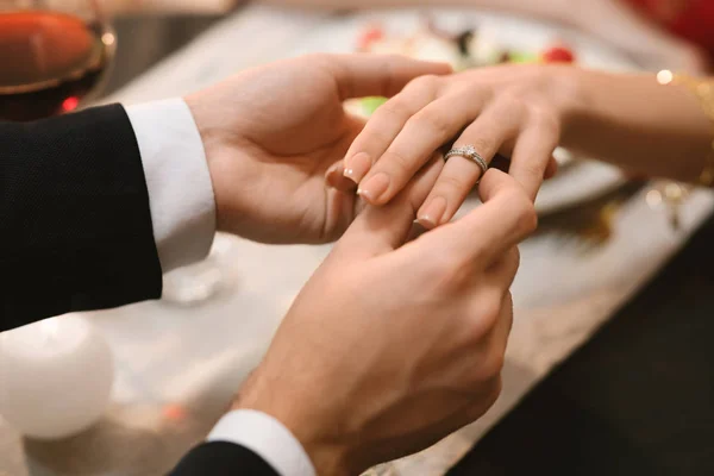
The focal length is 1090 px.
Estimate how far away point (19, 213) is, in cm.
49.4
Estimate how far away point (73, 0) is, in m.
0.592
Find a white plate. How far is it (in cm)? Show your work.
Pixel: (509, 37)
Endpoints: (336, 18), (624, 177)
Apparent size = √((624 − 336)² + (177 − 18)²) = 329 px
Actual size ≈ 25.3 cm
Distance from the camera = focal length × actual size ÷ apparent size = 1090 × 25.3 ÷ 329 = 83.8 cm
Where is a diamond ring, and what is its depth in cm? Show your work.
Pixel: (468, 155)
Endpoints: (450, 150), (487, 163)
Apparent size = √((487 − 450)² + (163 − 150)²) = 39 px
Actual size ≈ 1.8 cm
Distance from the camera = focal length × actual size ÷ apparent size = 1090 × 1.8 ÷ 39 = 50.3 cm
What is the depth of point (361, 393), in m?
0.416
